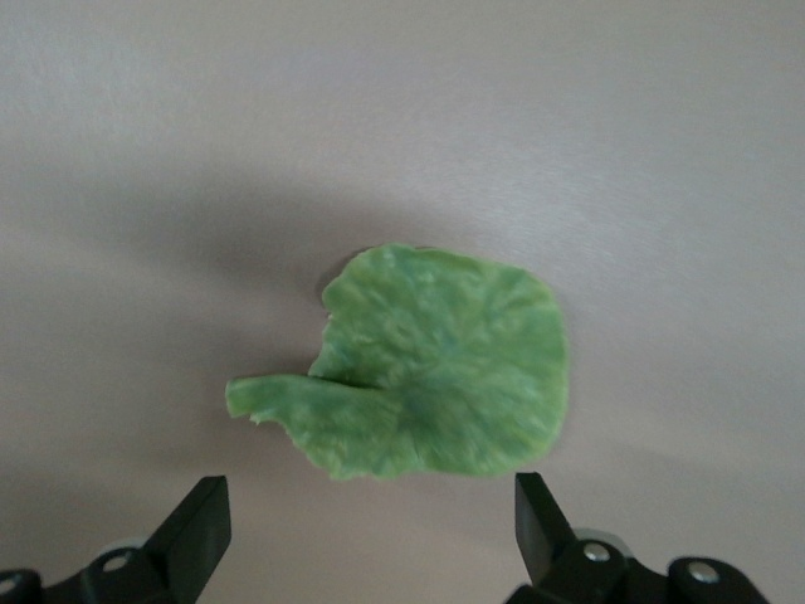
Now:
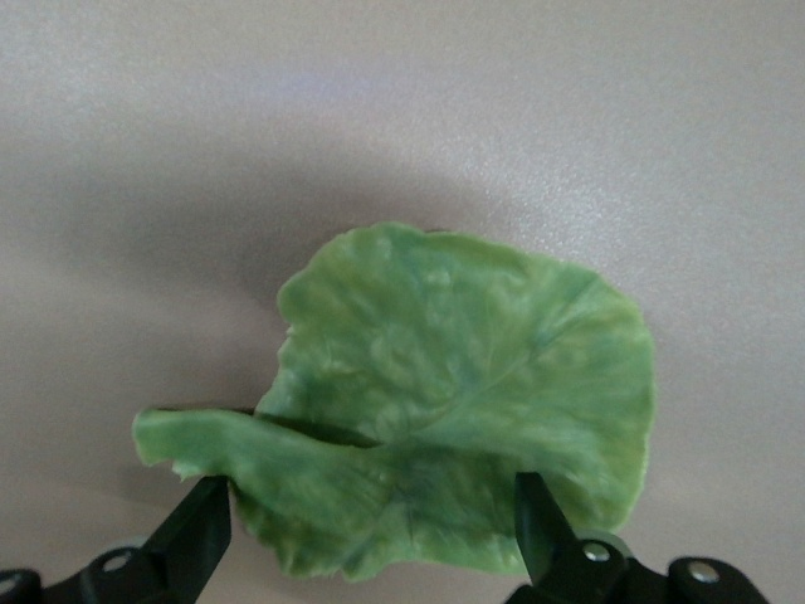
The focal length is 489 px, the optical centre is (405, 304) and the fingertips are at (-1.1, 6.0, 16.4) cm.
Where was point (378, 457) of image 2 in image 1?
[392, 396]
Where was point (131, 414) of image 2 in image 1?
[223, 379]
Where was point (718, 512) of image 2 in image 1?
[623, 428]
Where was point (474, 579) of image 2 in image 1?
[461, 482]
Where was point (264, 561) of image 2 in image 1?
[316, 475]
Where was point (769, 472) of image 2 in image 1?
[657, 399]
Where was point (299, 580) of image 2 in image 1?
[343, 481]
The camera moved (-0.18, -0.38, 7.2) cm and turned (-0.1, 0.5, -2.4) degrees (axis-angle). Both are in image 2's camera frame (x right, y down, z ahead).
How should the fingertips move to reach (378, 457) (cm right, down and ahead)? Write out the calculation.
Same point in image 1: (392, 396)
Lens distortion: small
With the camera's turn undone = (392, 396) rotated by (0.1, -0.5, 2.4) degrees = (384, 394)
Shift in y = 394 - 457 = -63 px
Pixels from centre = 394 - 304 = 90 px
Depth = (focal length · move down - pixels from centre · move ahead) / shift = (489 · (-0.38) - 90 · 7.2) / (-63) = (-185.82 - 648) / (-63) = -833.82 / (-63) = 13.2 cm
Right of the camera = (x - centre x) · depth / focal length = (378 - 405) · 13.2 / 489 = -0.7 cm
Down from the camera = (y - centre y) · depth / focal length = (457 - 304) · 13.2 / 489 = 4.1 cm
Offset = (right, down, depth) - fingertips = (-0.7, 4.1, 13.2) - (-1.1, 6.0, 16.4) = (0.4, -1.9, -3.2) cm
If I closed now, would that point be between the fingertips? no
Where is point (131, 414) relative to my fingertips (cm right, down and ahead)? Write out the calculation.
Same point in image 1: (223, 379)
Lens distortion: small
With the camera's turn undone = (223, 379) rotated by (0.1, -0.5, 2.4) degrees = (215, 371)
Shift in x = 215 - 131 = 84 px
Pixels from centre = 215 - 405 = -190 px
Depth = (focal length · move right - pixels from centre · move ahead) / shift = (489 · (-0.18) - (-190) · 7.2) / 84 = (-88.02 - (-1368)) / 84 = 1279.98 / 84 = 15.2 cm
Right of the camera = (x - centre x) · depth / focal length = (131 - 405) · 15.2 / 489 = -8.5 cm
Down from the camera = (y - centre y) · depth / focal length = (414 - 304) · 15.2 / 489 = 3.4 cm
Offset = (right, down, depth) - fingertips = (-8.5, 3.4, 15.2) - (-1.1, 6.0, 16.4) = (-7.4, -2.6, -1.2) cm
If I closed now, would that point be between the fingertips? no
